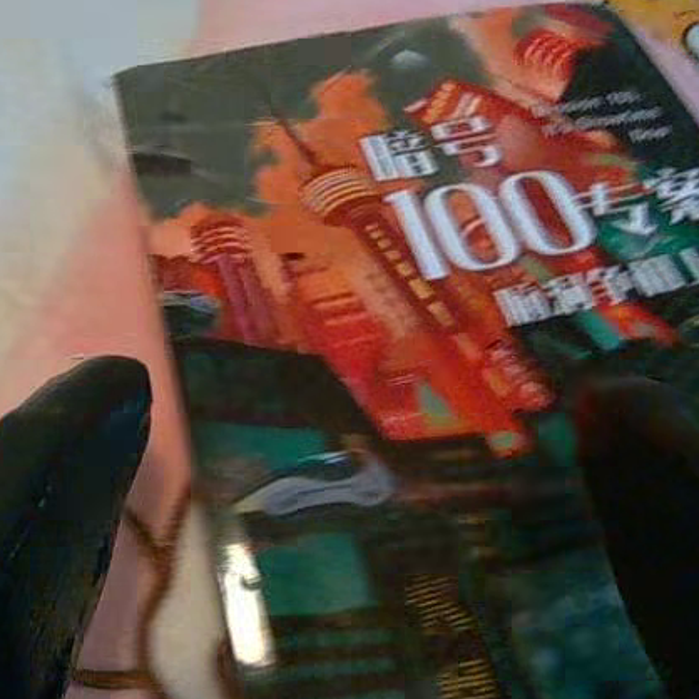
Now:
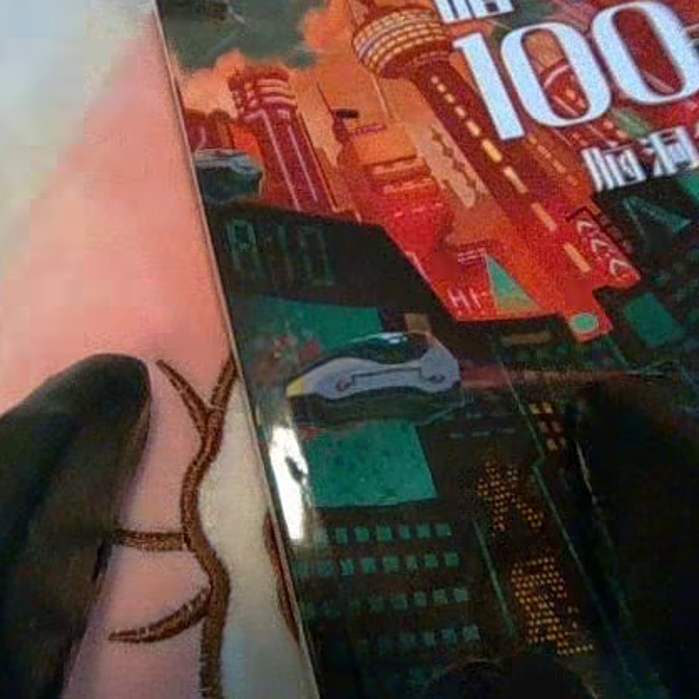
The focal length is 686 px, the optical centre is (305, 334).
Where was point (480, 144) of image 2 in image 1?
[408, 284]
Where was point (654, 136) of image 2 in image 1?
[554, 281]
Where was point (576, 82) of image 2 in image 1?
[488, 234]
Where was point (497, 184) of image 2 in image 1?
[423, 318]
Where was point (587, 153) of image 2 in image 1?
[499, 293]
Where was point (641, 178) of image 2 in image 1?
[544, 316]
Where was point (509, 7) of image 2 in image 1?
[430, 170]
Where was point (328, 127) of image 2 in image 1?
[276, 269]
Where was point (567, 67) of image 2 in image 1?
[480, 221]
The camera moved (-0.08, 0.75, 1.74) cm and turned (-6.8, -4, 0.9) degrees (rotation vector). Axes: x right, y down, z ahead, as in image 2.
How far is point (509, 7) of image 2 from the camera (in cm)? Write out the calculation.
Same point in image 1: (430, 170)
Lens distortion: small
Corrected for the turn = (430, 170) rotated by (6.8, 4, -0.9) degrees = (482, 75)
Shift in y = 75 − 7 = 68 px
Pixels from centre = 75 − 334 = -259 px
Depth = (focal length × move down − pixels from centre × move ahead) / shift = (686 × 0.75 − (-259) × 1.74) / 68 = (514.5 − (-450.66)) / 68 = 965.16 / 68 = 14.2 cm
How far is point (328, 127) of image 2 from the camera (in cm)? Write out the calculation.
Same point in image 1: (276, 269)
Lens distortion: small
Corrected for the turn = (276, 269) rotated by (6.8, 4, -0.9) degrees = (322, 186)
Shift in y = 186 − 127 = 59 px
Pixels from centre = 186 − 334 = -148 px
Depth = (focal length × move down − pixels from centre × move ahead) / shift = (686 × 0.75 − (-148) × 1.74) / 59 = (514.5 − (-257.52)) / 59 = 772.02 / 59 = 13.1 cm
